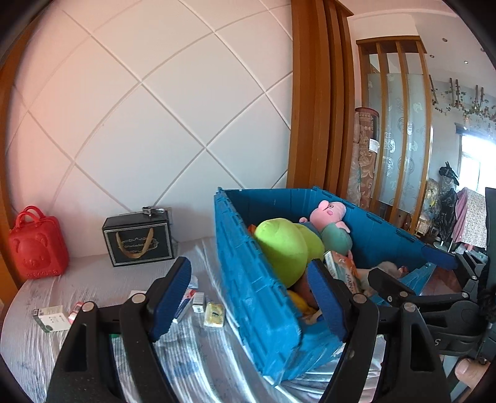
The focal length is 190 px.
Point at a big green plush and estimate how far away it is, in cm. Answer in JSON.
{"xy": [285, 244], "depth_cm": 30.7}
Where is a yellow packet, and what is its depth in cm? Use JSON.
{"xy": [214, 314], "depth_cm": 46.2}
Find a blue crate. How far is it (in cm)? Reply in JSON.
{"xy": [248, 288], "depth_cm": 26.0}
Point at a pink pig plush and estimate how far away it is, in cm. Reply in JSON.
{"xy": [331, 213], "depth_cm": 51.8}
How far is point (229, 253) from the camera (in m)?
0.401
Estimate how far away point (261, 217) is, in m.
0.713
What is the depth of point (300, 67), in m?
0.732
